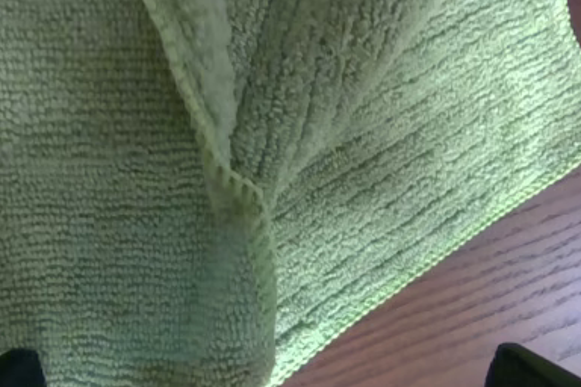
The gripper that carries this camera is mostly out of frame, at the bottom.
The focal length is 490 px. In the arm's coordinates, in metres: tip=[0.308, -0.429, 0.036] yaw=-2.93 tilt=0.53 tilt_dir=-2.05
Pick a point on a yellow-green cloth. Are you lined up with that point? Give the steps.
Yellow-green cloth: pixel (150, 135)
Where the gripper would land: (232, 349)
Offset right in the image: about -0.017 m
Offset up in the image: about 0.047 m
Image right, in the arm's axes = (cos(yaw), sin(yaw)) = (cos(-2.93), sin(-2.93)) = (-0.978, -0.210)
Image up, in the arm's axes = (-sin(yaw), cos(yaw)) = (0.210, -0.978)
Move = offset right * image right + offset up * image up = -0.017 * (-0.978, -0.210) + 0.047 * (0.210, -0.978) = (0.026, -0.042) m
New position = tip + move = (0.308, -0.429) + (0.026, -0.042) = (0.334, -0.471) m
Distance to move = sqrt(0.026^2 + (-0.042)^2) = 0.049 m
Lined up (within 0.02 m)? 0.049 >= 0.02, so no
